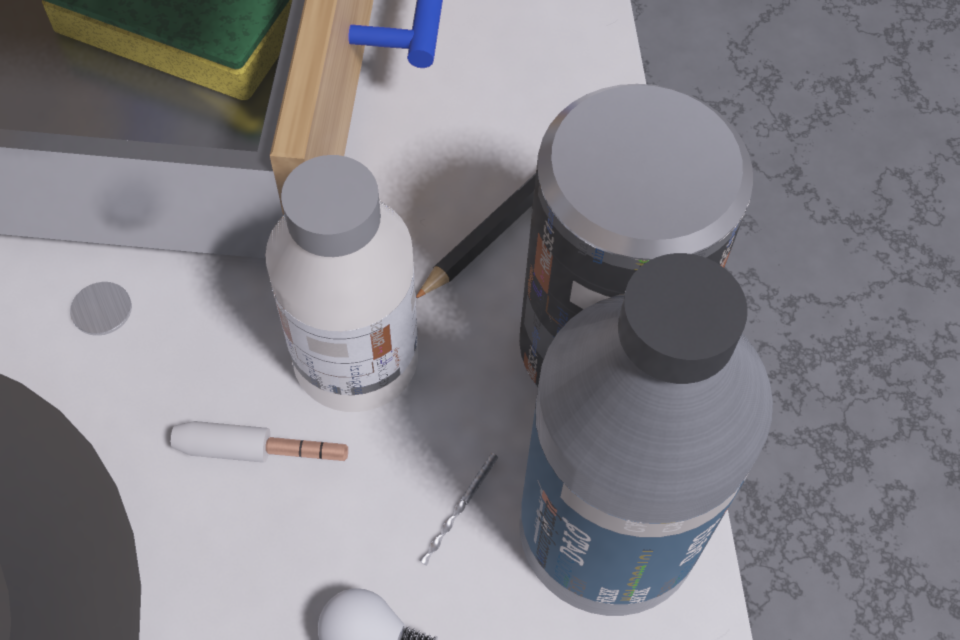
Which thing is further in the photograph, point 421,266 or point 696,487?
point 421,266

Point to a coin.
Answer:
[101, 308]

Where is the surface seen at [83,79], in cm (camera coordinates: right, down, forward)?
(-17.2, -10.4, 51.0)

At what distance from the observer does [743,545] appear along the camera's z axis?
3.684 feet

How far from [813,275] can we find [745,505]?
281 millimetres

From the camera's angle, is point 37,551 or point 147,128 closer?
point 37,551

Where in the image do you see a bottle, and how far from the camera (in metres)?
(642, 436), 0.304 metres

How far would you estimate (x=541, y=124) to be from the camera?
1.696 feet

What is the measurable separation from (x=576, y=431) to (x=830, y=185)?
1.09 metres

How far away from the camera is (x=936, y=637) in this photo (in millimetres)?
1084

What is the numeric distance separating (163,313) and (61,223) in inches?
2.08

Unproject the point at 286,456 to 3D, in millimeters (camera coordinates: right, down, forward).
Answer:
(-72, 51, 439)

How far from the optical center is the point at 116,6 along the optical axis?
1.627ft

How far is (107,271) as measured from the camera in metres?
0.48

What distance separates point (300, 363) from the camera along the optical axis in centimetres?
42.8

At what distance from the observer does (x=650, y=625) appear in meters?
0.41

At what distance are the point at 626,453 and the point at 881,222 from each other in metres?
1.09

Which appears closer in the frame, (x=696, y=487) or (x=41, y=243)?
(x=696, y=487)

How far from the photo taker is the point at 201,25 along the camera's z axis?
19.35 inches
